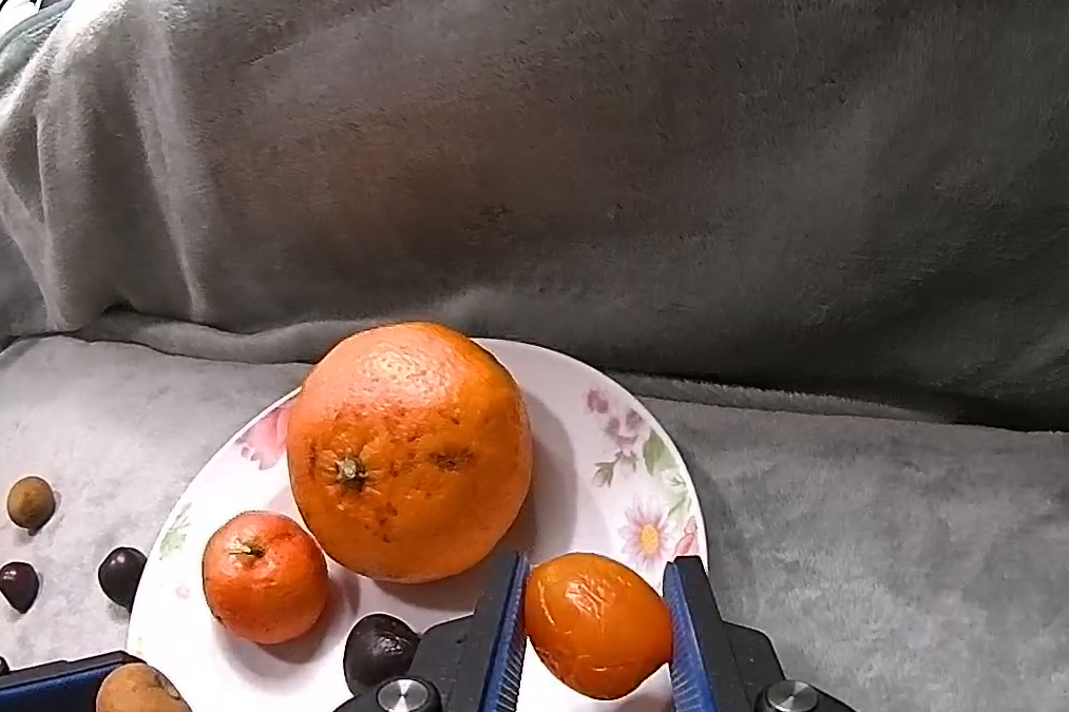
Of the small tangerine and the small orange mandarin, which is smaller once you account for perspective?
small orange mandarin

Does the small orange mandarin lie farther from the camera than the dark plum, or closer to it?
closer

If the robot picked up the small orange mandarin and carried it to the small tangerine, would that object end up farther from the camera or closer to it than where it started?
farther

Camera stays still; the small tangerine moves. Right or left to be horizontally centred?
right

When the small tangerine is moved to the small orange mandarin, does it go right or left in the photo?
right

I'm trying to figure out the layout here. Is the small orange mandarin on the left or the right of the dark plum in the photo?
right

